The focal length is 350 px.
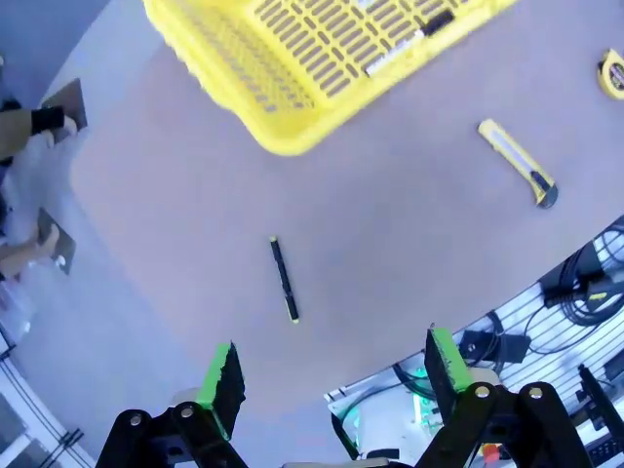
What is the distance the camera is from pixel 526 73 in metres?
0.351

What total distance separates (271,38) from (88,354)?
2.429 metres

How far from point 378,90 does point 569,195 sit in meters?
0.341

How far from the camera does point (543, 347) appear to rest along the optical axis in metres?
0.597

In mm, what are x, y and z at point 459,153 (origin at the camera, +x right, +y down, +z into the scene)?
(184, -103, 402)

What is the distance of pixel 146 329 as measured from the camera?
5.847 ft

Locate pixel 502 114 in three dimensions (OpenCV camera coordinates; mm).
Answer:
(238, -152, 375)

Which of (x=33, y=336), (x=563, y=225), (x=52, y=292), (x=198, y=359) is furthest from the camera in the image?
(x=33, y=336)

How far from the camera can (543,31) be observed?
327 mm

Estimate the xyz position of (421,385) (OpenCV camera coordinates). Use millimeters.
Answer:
(226, 302, 651)

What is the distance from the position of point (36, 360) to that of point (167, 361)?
1.629 meters

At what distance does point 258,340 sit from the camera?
0.545m

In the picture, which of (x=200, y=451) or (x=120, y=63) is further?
(x=120, y=63)

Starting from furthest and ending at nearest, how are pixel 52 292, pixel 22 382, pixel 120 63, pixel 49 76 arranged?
pixel 22 382
pixel 52 292
pixel 49 76
pixel 120 63

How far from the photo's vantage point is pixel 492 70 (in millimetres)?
361

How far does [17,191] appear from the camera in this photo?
175.0 centimetres

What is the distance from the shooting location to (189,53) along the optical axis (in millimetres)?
246

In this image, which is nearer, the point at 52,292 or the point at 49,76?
the point at 49,76

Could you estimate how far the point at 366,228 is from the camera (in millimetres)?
455

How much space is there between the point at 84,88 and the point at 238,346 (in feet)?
5.471

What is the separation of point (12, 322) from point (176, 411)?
3.056 m

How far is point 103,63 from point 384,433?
186.3 cm
